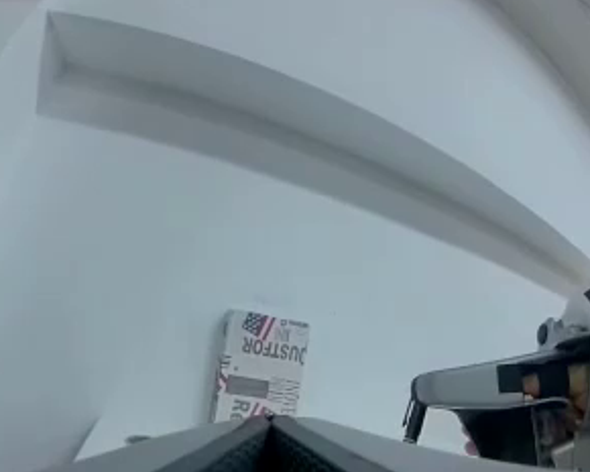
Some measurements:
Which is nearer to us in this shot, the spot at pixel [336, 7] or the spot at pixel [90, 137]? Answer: The spot at pixel [90, 137]
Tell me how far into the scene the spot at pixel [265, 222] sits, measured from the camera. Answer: About 68.4 centimetres
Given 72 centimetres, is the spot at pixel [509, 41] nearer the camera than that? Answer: Nope
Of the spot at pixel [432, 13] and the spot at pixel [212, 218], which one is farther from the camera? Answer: The spot at pixel [432, 13]
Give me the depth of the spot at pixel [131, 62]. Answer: About 59.1 centimetres
